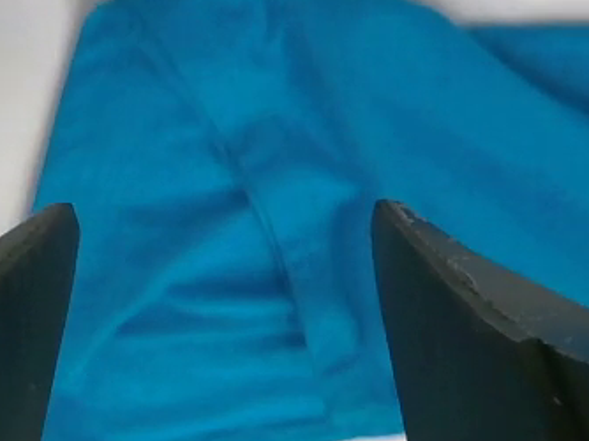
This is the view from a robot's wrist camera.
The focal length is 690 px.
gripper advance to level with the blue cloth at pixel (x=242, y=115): 8.8 cm
